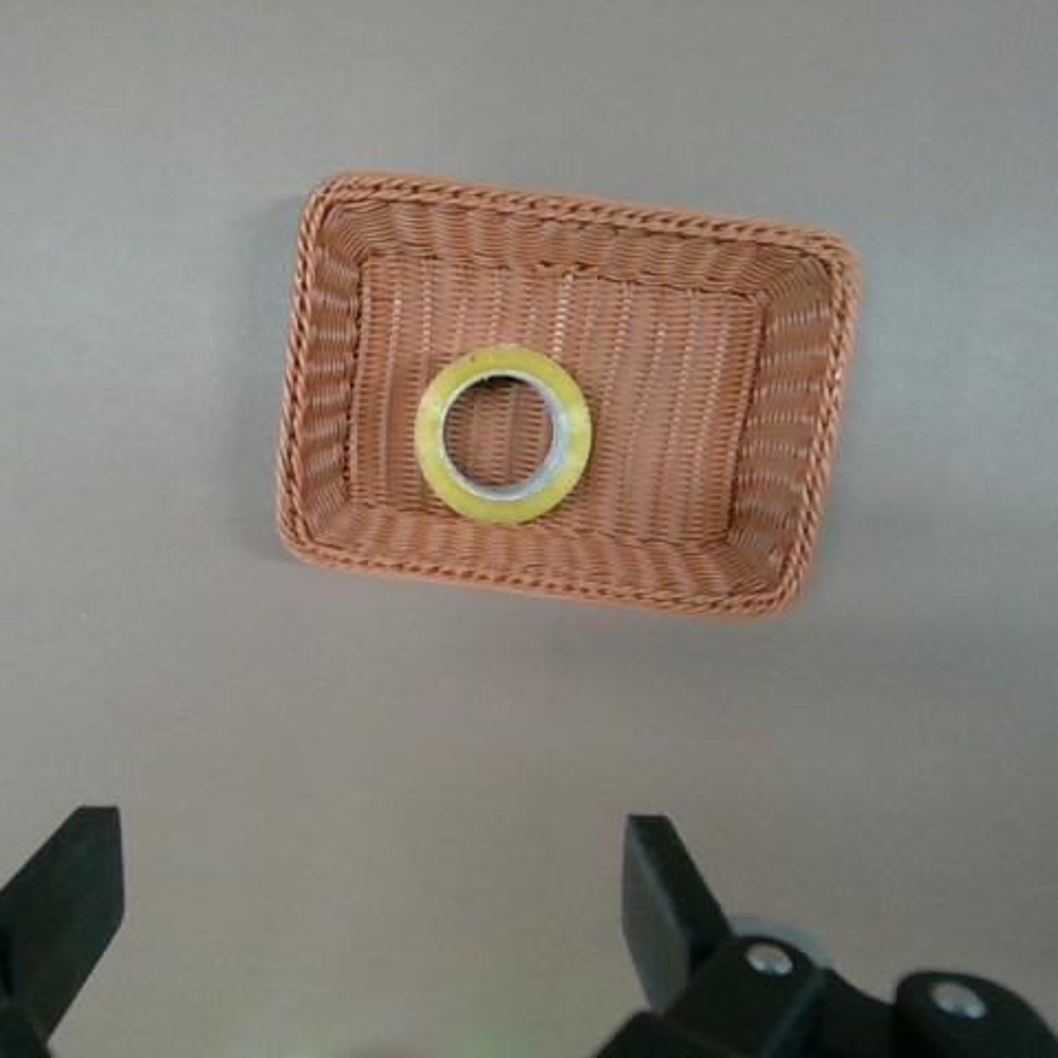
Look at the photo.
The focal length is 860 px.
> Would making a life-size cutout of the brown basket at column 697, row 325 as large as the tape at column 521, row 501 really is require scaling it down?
yes
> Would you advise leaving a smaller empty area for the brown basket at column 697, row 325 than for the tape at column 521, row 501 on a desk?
no
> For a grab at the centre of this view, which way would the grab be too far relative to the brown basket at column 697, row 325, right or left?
left
